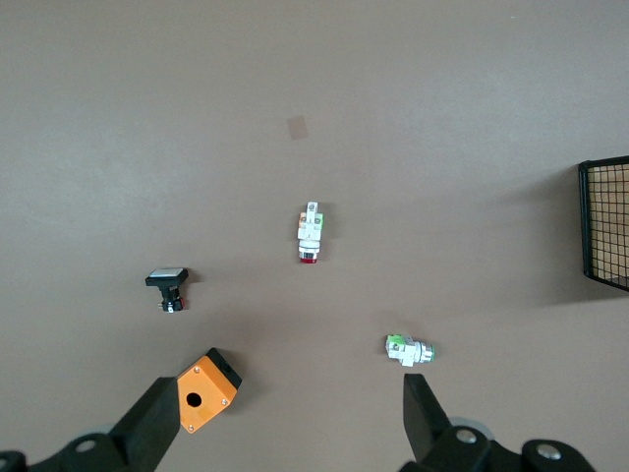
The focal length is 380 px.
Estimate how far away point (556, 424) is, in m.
0.551
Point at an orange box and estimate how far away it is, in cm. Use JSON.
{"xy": [206, 390], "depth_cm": 51.3}
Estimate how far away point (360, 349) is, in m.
0.556
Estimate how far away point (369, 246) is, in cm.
53.6
